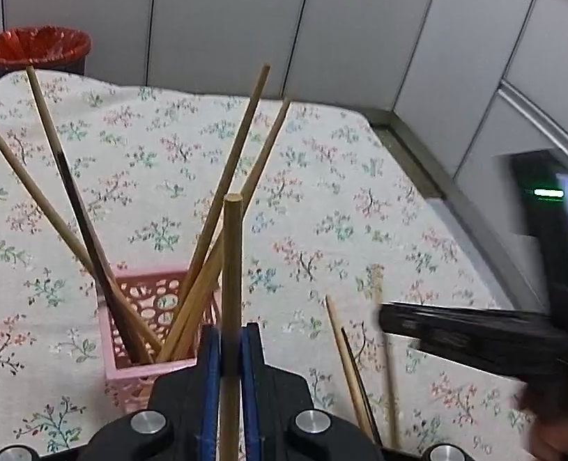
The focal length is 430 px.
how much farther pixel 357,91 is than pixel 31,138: 0.850 m
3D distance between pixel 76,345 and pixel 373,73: 1.212 m
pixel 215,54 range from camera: 1.090 m
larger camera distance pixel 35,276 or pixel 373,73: pixel 373,73
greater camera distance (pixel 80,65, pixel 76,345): pixel 80,65
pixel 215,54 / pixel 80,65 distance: 0.405 m
